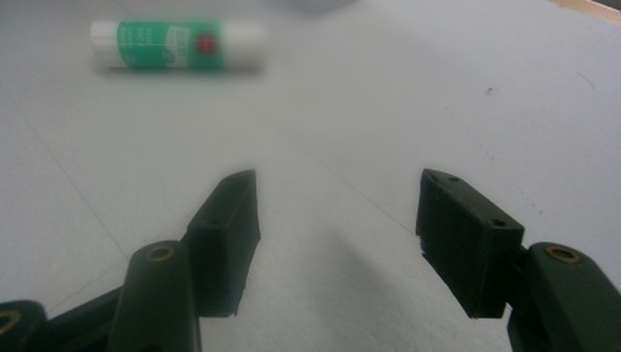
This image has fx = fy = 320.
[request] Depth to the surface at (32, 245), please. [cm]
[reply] around 12.7 centimeters
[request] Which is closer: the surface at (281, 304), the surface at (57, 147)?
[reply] the surface at (281, 304)
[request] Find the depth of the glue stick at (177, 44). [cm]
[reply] around 17.9 centimeters
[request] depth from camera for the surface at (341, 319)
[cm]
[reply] around 12.0 centimeters
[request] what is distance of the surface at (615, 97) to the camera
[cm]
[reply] around 21.5 centimeters
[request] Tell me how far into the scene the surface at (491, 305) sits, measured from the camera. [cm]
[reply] around 7.1 centimeters
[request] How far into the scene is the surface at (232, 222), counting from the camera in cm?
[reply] around 7.3 centimeters
